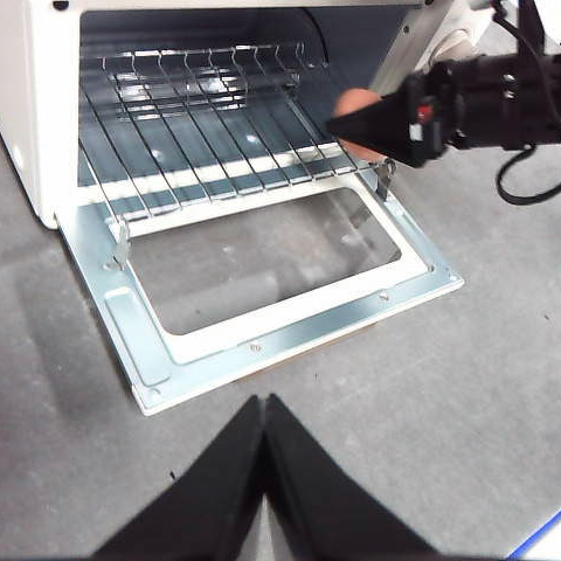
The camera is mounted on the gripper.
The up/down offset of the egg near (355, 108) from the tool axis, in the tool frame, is 5 cm up.
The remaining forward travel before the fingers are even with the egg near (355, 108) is 32 cm.
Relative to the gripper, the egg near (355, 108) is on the right.
